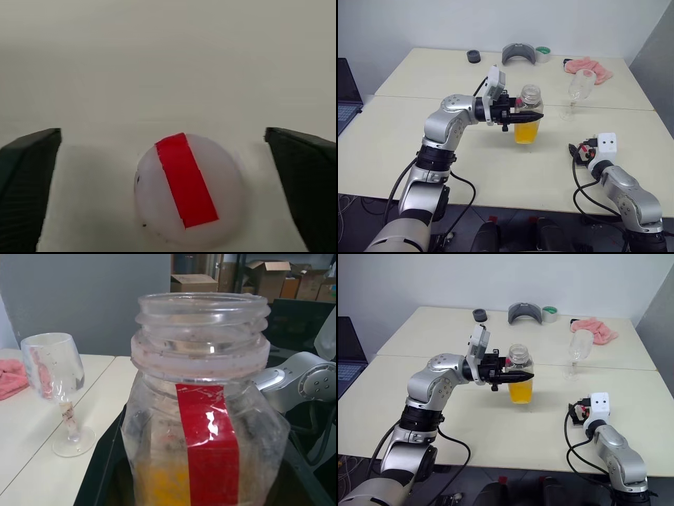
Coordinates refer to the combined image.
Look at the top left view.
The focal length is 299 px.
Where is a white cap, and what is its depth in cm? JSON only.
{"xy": [190, 190], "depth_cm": 8.6}
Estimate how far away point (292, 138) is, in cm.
8.6
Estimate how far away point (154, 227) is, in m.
0.09
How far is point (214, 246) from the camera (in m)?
0.09
